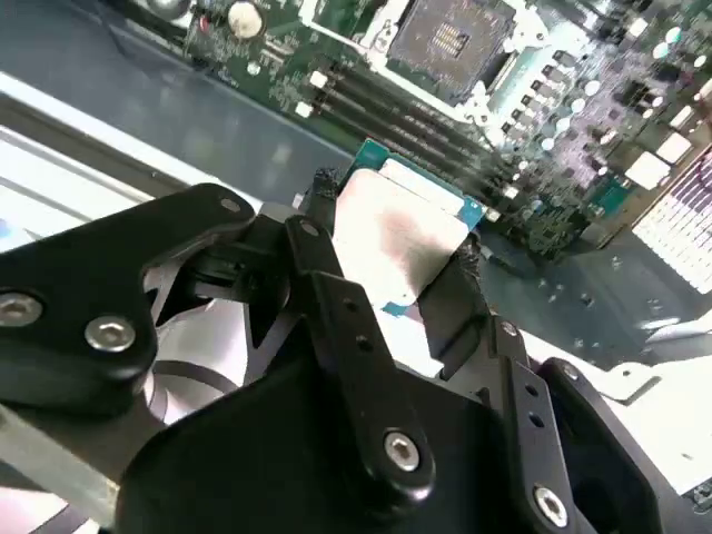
Measured from the camera, the cpu at (x=402, y=234) is 14.4 cm away.
Measured from the camera, the spot at (x=280, y=86) is 30.5 cm away.
Measured from the camera, the spot at (x=551, y=387) is 10.7 cm away.
Measured from the camera, the spot at (x=545, y=369) is 11.1 cm away.
Measured from the camera, the spot at (x=323, y=456) is 6.4 cm away.
Measured from the camera, the spot at (x=535, y=261) is 35.7 cm away.
